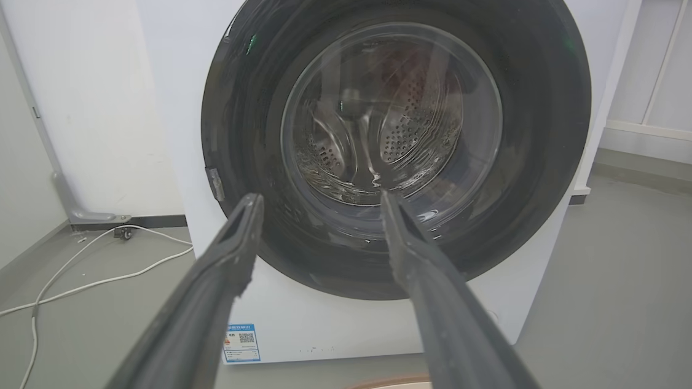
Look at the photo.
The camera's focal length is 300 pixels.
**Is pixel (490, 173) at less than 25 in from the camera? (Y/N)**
Y

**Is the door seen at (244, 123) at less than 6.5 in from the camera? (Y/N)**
N

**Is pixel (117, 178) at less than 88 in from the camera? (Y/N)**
Y

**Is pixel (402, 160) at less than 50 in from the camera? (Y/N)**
Y

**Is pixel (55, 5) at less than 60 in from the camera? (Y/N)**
Y

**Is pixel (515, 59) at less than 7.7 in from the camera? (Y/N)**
N

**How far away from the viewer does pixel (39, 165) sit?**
That's 34.8 in.

